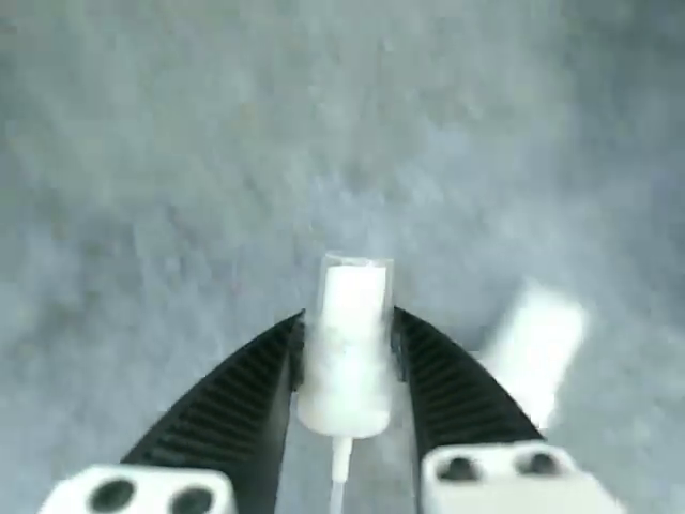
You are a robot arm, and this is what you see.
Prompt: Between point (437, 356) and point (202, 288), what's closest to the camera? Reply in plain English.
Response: The nearer one is point (437, 356).

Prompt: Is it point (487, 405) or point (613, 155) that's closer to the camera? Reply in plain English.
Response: That would be point (487, 405).

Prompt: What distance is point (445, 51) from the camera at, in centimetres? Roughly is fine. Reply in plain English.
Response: I'd estimate 11 cm.

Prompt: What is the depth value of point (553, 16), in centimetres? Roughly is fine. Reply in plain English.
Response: It's roughly 10 cm from the lens.

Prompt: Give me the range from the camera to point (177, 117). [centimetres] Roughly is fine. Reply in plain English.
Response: Somewhere near 12 cm.

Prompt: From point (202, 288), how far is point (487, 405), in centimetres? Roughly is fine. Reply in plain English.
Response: Estimated: 8 cm.

